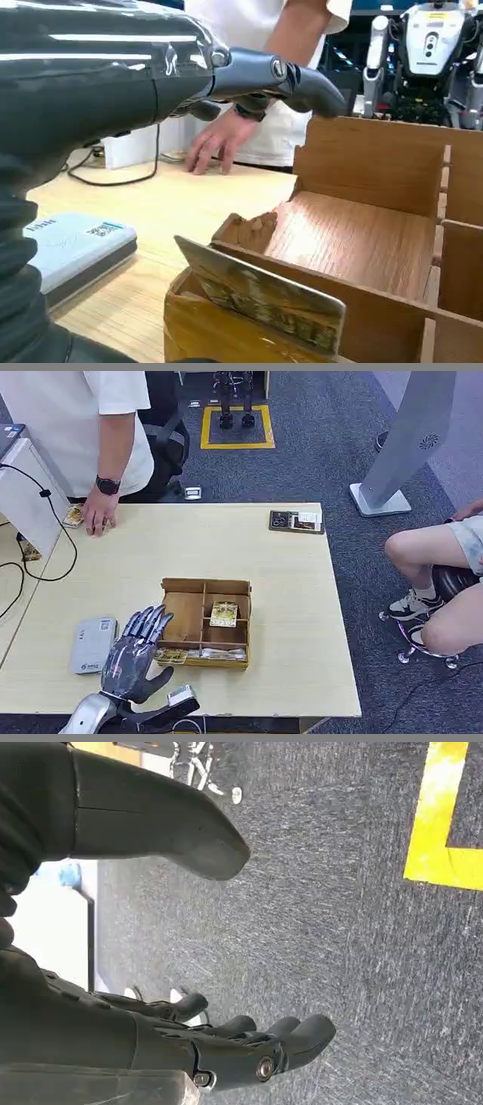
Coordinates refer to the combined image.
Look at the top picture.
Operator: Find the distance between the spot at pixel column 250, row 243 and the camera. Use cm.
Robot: 19.3 centimeters
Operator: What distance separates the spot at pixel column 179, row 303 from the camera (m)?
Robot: 0.135 meters
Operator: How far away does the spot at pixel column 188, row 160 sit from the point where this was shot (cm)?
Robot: 59.0 centimeters
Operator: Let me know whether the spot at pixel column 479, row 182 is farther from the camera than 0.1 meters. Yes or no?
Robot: yes
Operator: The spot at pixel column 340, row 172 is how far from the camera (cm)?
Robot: 24.2 centimeters
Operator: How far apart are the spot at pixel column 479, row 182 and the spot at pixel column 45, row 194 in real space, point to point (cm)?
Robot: 47.6 centimeters
